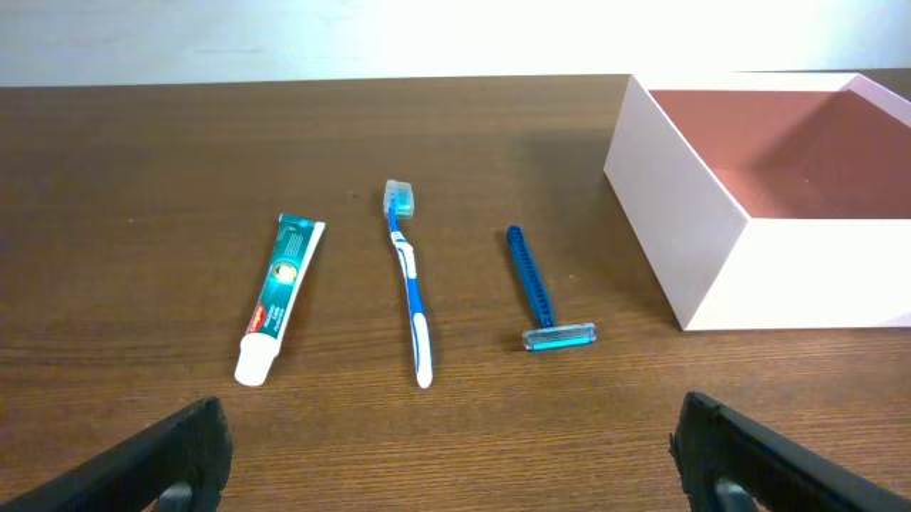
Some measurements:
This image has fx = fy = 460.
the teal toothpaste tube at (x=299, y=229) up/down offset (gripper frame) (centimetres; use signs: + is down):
5.9
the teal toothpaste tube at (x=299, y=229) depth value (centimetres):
34.0
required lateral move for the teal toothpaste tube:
left
